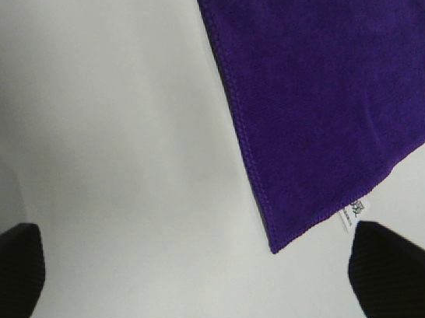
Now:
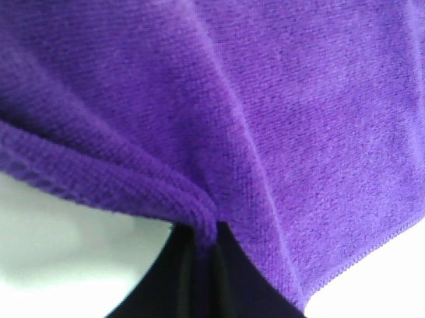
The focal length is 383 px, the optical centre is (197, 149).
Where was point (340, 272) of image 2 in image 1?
[411, 149]
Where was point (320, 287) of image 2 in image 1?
[401, 156]
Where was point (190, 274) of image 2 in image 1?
on the gripper
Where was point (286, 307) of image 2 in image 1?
on the gripper
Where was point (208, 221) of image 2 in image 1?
moved
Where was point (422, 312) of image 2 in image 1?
out of view
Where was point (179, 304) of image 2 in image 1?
on the gripper
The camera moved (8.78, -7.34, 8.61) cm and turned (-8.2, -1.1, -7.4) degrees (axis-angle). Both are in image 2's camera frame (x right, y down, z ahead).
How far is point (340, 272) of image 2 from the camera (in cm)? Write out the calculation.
Same point in image 1: (411, 149)
Lens distortion: small
Corrected for the turn = (411, 149) rotated by (8.2, 1.1, 7.4) degrees = (424, 122)
Disparity in y = 122 - 272 = -150 px
Pixels from centre = 122 - 149 = -27 px
Depth = (focal length * move down - pixels from centre * move ahead) / disparity = (383 * (-7.34) - (-27) * 8.61) / (-150) = (-2811.22 - (-232.47)) / (-150) = -2578.75 / (-150) = 17.2 cm
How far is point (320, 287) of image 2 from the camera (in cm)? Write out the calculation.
Same point in image 1: (401, 156)
Lens distortion: small
Corrected for the turn = (401, 156) rotated by (8.2, 1.1, 7.4) degrees = (412, 128)
Disparity in y = 128 - 287 = -159 px
Pixels from centre = 128 - 149 = -21 px
Depth = (focal length * move down - pixels from centre * move ahead) / disparity = (383 * (-7.34) - (-21) * 8.61) / (-159) = (-2811.22 - (-180.81)) / (-159) = -2630.41 / (-159) = 16.5 cm
